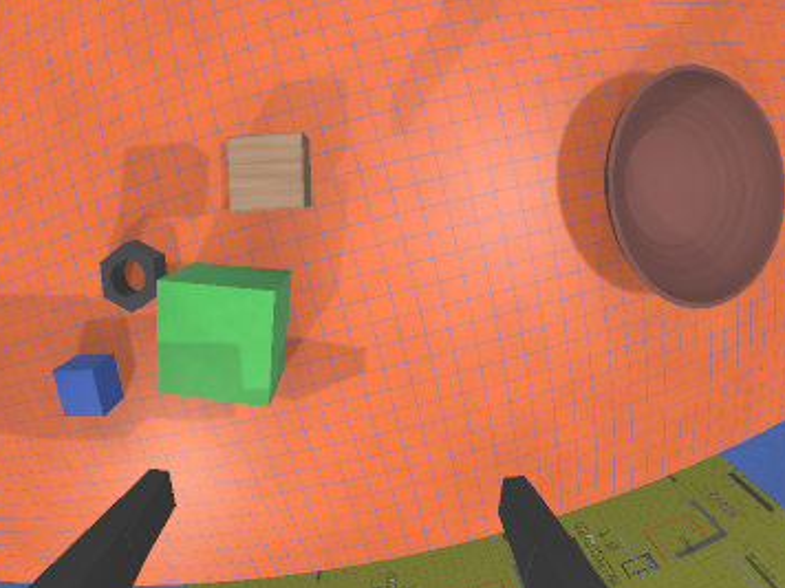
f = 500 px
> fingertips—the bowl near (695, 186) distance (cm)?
25.8cm.
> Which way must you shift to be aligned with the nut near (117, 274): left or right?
Left.
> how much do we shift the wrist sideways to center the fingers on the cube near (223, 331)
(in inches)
Left by 2.0in.
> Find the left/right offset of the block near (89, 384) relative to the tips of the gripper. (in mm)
Left by 140mm.
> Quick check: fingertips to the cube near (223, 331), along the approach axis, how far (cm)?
7.9cm.
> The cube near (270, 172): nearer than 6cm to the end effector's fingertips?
No.
